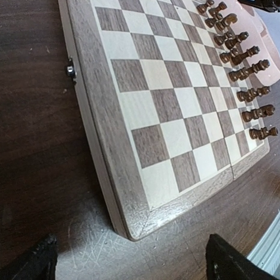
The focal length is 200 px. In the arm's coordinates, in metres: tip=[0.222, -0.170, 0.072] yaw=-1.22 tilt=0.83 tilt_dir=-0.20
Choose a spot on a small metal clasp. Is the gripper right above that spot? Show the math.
Small metal clasp: pixel (71, 69)
Spot straight below the gripper: (91, 227)
Offset right in the image ≈ -0.029 m
Offset up in the image ≈ 0.125 m
Image right, in the arm's axes = (cos(yaw), sin(yaw)) = (cos(-1.22), sin(-1.22)) = (0.344, -0.939)
Image up, in the arm's axes = (-sin(yaw), cos(yaw)) = (0.939, 0.344)
Move = offset right × image right + offset up × image up = -0.029 × (0.344, -0.939) + 0.125 × (0.939, 0.344) = (0.107, 0.070) m
New position = tip + move = (0.222, -0.170) + (0.107, 0.070) = (0.329, -0.100) m
Length of the move = √(0.107² + 0.070²) = 0.128 m
Lined up (within 0.02 m)? 0.128 ≥ 0.02, so no
